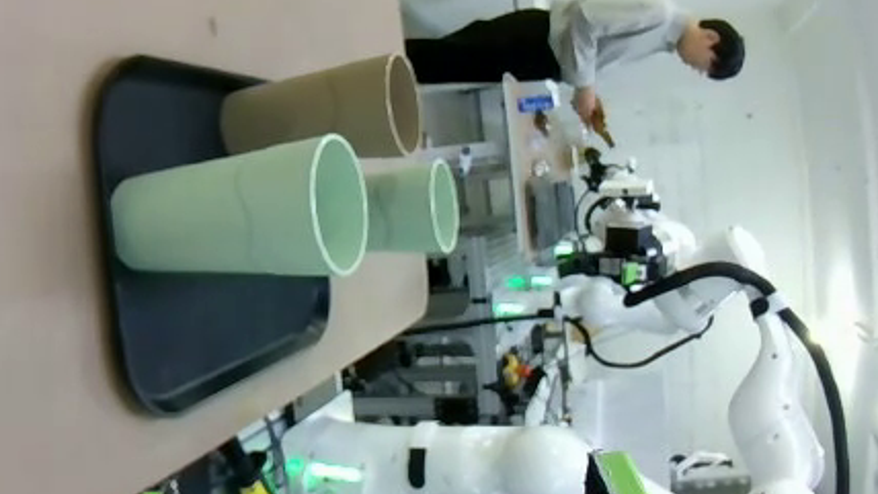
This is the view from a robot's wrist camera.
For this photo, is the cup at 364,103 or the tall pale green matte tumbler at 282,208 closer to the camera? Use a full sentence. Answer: Checking the cup at 364,103 against the tall pale green matte tumbler at 282,208, the one with less depth is the tall pale green matte tumbler.
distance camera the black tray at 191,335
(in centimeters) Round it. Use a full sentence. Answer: The depth of the black tray at 191,335 is 57 centimeters.
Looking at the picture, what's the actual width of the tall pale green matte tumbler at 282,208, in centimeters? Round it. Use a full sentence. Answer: From the image, the width of the tall pale green matte tumbler at 282,208 is estimated at 7 centimeters.
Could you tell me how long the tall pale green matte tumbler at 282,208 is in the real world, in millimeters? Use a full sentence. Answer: In real life, the tall pale green matte tumbler at 282,208 is about 171 millimeters long.
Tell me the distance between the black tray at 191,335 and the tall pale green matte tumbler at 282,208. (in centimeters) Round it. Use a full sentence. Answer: The straight-line distance between the black tray at 191,335 and the tall pale green matte tumbler at 282,208 is 19 centimeters.
